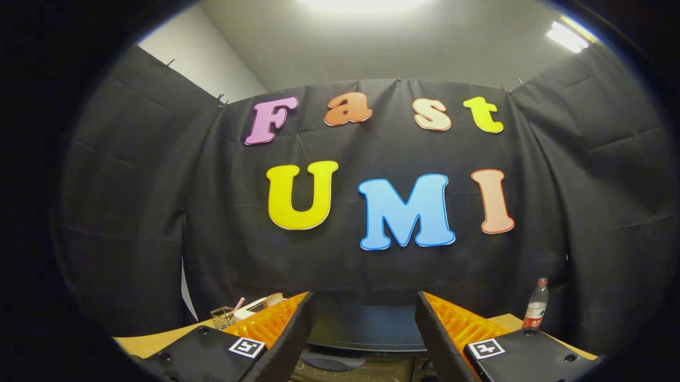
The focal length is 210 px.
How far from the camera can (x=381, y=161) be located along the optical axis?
864 mm

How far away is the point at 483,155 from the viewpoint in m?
0.771

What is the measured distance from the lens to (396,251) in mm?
710

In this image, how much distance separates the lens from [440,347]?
0.216 feet

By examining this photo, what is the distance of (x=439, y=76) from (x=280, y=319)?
2.913 meters

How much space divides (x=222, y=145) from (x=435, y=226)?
122.5cm

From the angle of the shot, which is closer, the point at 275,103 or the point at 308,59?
the point at 275,103

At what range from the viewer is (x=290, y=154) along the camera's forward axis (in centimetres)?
98.1

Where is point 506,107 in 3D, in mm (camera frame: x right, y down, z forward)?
(902, -591, 836)

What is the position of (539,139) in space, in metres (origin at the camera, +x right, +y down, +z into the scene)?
(0.901, -0.324, 0.628)

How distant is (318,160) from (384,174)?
0.983 feet

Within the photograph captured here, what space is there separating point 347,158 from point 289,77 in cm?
261.7

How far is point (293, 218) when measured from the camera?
850mm

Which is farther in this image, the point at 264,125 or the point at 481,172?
the point at 264,125

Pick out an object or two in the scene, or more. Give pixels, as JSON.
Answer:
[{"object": "closed toaster oven", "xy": [361, 360]}]

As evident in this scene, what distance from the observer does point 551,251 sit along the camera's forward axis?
1.593 feet

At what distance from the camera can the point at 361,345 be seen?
0.244 meters

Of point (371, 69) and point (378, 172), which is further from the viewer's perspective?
point (371, 69)
